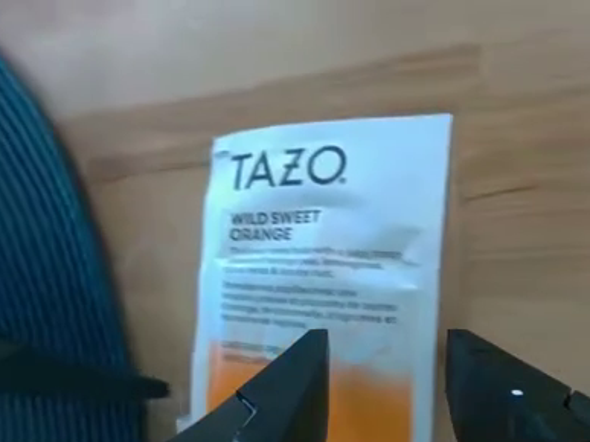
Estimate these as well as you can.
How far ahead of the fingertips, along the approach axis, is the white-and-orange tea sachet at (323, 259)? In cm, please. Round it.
approx. 2 cm
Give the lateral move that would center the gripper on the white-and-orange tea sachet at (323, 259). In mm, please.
left 17 mm
